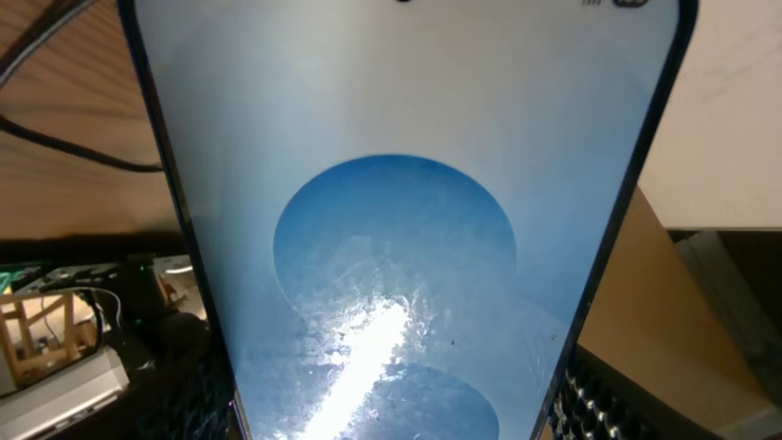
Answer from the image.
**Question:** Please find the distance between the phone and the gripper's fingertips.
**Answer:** 6 centimetres

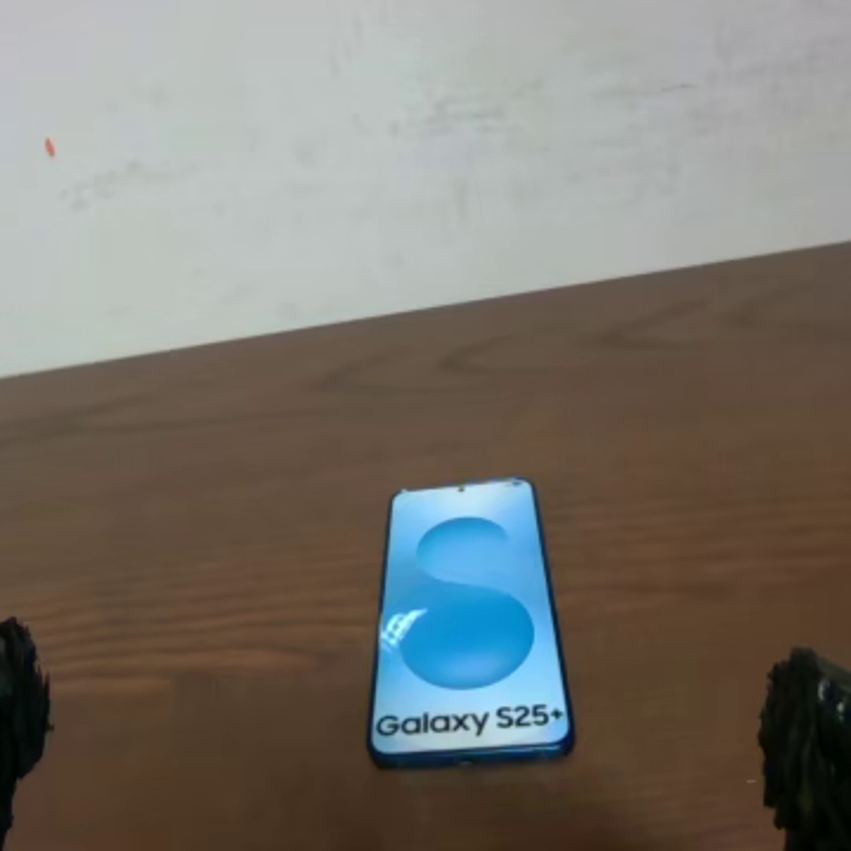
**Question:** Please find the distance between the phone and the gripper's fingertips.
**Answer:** 21 centimetres

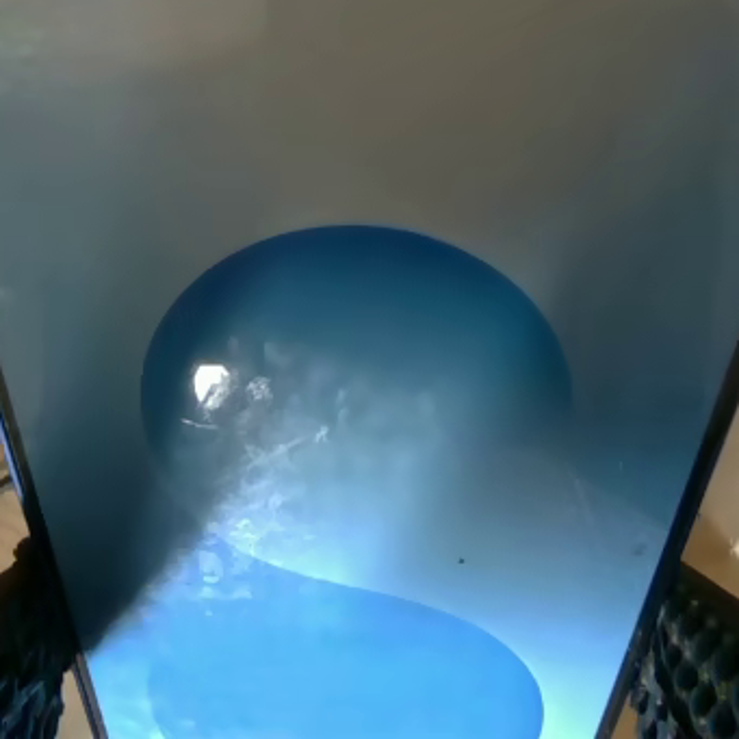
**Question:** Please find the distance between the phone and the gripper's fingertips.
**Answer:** 6 centimetres

